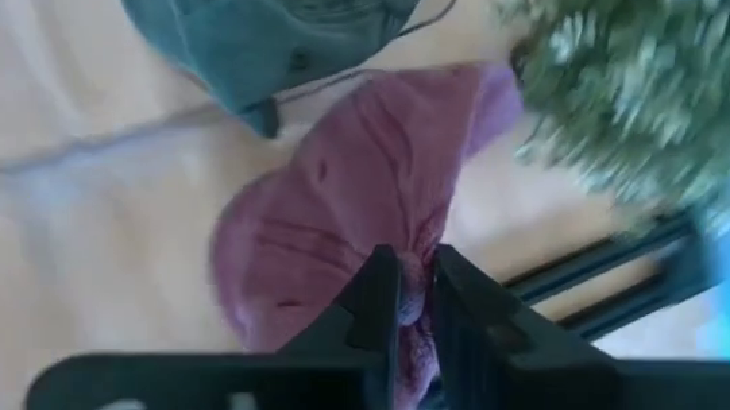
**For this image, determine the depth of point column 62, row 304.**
The distance from the camera to point column 62, row 304 is 0.297 m.

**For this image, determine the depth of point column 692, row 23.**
The distance from the camera to point column 692, row 23 is 0.178 m.

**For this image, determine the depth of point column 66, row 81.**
The distance from the camera to point column 66, row 81 is 0.283 m.

